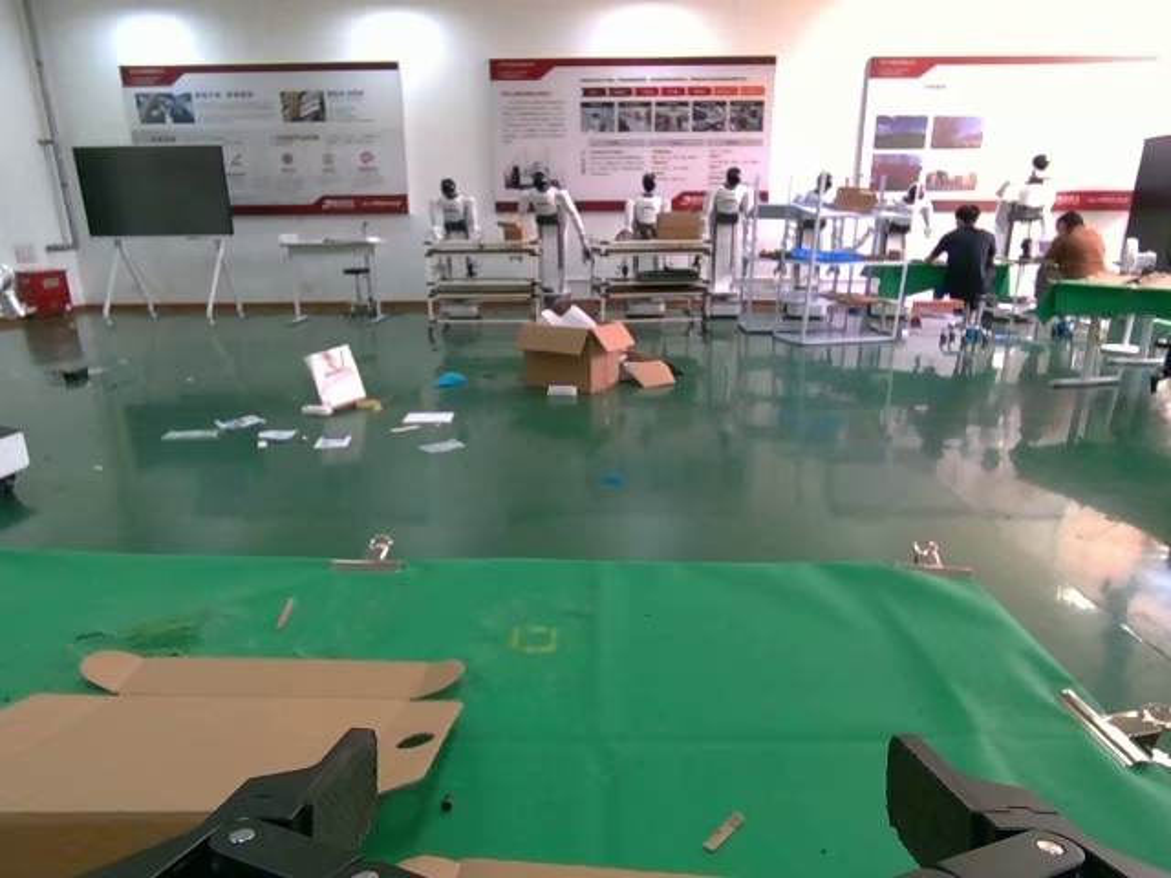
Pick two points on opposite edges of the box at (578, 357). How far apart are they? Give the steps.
Real size ≈ 57.0 cm
Opposite edges: (526, 357), (619, 357)
Size in the image = 619 − 526 = 93 px
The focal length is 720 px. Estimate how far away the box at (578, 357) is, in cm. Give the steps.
Distance from the camera = focal length × real size / size in the image = 720 × 57.0 / 93 = 441.3 cm
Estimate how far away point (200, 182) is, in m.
6.490
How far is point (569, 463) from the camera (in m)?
3.481
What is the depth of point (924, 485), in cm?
341.3
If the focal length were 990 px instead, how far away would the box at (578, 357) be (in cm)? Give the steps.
Distance from the camera = focal length × real size / size in the image = 990 × 57.0 / 93 = 606.8 cm
